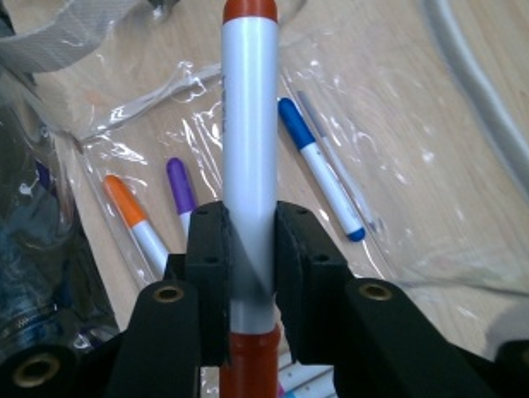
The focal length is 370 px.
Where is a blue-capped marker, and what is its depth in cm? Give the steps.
Location: (320, 167)
Edges: (281, 98), (361, 240)
Apparent span = sqrt((361 - 281)**2 + (240 - 98)**2) = 163 px
Actual span ~ 13.6 cm
Distance = focal length * actual span / apparent span = 370 * 13.6 / 163 = 30.9 cm
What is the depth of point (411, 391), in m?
0.050
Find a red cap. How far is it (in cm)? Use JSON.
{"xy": [250, 369], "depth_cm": 11.2}
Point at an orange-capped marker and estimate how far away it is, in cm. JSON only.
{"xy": [132, 217], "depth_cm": 29.4}
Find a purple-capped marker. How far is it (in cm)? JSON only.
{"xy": [182, 187], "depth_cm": 30.2}
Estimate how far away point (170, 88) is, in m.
0.323
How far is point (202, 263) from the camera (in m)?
0.080
